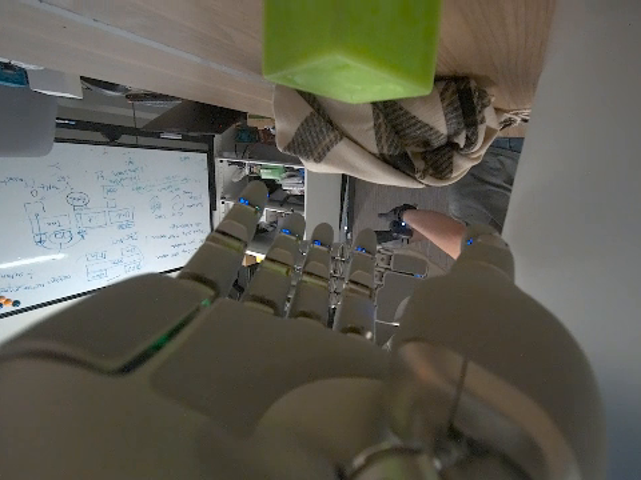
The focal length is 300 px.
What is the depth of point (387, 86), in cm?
12.7
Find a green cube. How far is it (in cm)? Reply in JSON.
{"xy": [350, 48], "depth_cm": 9.9}
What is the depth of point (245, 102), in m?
0.532
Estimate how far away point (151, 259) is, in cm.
165.8
